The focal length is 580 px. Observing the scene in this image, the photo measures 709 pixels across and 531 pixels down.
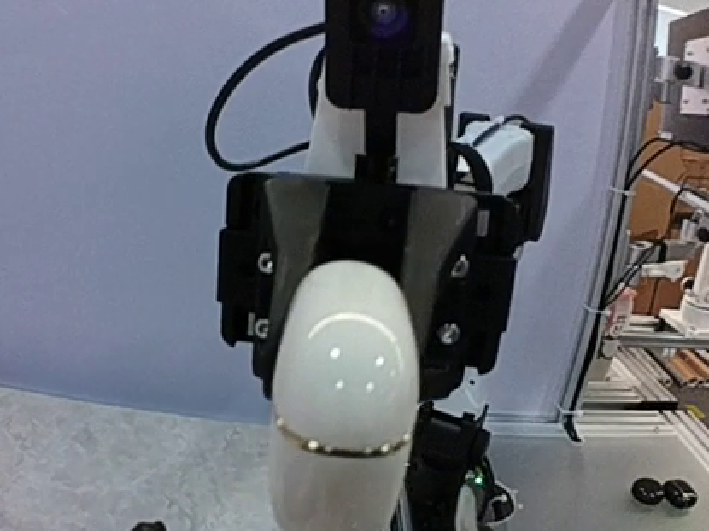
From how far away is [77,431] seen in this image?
72.2cm

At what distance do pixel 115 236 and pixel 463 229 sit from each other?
2.412 ft

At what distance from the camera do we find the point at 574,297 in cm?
84.1

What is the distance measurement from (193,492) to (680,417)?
84.5 cm

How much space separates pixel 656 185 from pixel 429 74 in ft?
3.430

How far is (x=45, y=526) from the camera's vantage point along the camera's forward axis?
0.536 m

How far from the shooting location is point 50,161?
2.491 ft

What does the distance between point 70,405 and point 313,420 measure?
832mm

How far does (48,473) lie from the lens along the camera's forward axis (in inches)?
24.46

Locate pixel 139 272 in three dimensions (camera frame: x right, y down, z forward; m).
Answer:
(-0.314, 0.011, 0.811)

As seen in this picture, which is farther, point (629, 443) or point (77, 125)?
point (629, 443)

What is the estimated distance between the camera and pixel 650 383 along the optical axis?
1.062 meters

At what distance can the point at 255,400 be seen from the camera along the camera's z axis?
34.43 inches

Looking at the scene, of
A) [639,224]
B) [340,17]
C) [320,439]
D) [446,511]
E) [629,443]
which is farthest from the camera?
[639,224]

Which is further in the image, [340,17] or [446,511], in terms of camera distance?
[446,511]

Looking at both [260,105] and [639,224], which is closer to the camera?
[260,105]

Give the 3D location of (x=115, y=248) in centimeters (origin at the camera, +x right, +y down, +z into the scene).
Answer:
(-34.8, -2.4, 79.9)

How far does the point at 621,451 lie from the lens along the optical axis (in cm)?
81.3

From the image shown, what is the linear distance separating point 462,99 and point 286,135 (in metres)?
0.242

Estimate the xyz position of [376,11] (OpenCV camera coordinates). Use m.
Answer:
(0.008, -0.076, 0.163)

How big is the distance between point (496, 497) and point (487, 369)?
22.24 inches

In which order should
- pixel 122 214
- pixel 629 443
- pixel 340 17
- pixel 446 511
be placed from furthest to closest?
pixel 629 443, pixel 122 214, pixel 446 511, pixel 340 17

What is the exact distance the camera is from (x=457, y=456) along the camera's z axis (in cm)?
61.9
